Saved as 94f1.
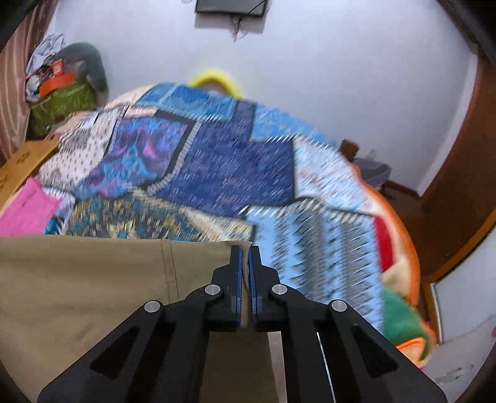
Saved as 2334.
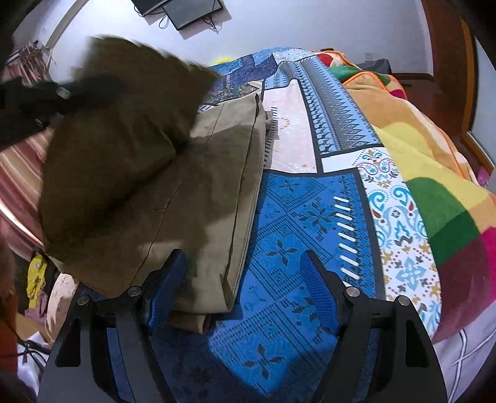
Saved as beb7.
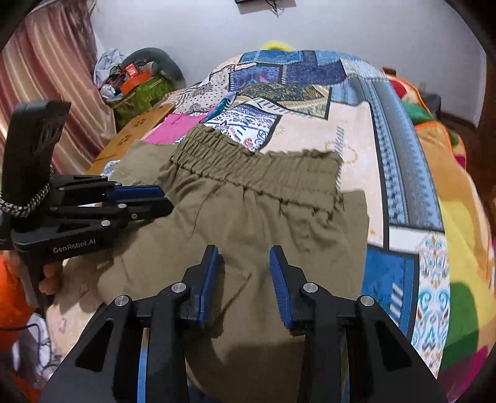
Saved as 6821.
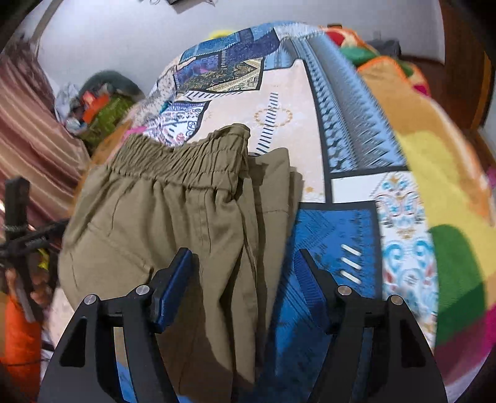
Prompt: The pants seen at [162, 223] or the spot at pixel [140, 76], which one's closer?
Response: The pants seen at [162, 223]

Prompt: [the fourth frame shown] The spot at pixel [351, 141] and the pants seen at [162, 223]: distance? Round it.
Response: ~20 cm

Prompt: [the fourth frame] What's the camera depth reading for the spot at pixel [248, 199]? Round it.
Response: ~14 cm

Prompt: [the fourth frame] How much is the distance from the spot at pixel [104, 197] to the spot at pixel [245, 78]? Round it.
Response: ~33 cm

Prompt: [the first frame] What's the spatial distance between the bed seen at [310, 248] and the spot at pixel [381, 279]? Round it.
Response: ~11 cm

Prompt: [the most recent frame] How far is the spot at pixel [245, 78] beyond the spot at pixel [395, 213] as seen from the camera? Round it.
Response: ~20 cm

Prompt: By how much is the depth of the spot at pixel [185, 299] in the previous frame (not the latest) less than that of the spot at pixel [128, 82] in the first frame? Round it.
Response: 96 cm

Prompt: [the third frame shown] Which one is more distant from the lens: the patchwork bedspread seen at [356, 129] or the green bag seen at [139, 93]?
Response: The green bag

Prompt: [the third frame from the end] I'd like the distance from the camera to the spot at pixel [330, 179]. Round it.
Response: ~18 cm

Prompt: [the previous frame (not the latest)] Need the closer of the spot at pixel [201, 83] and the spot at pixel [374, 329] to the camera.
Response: The spot at pixel [374, 329]

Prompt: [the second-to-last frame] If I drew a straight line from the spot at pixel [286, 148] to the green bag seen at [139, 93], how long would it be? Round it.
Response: ~155 cm

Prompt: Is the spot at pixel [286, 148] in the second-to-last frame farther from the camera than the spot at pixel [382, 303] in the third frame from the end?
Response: Yes

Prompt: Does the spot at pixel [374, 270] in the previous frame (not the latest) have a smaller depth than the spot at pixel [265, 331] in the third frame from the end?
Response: No

